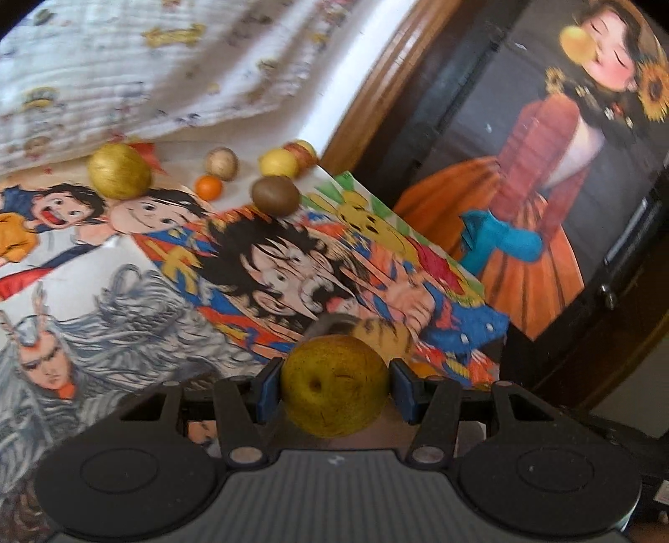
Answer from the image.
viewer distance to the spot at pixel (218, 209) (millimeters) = 317
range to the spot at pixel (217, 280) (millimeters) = 234
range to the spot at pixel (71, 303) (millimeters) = 138
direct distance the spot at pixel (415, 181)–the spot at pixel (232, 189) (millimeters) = 546
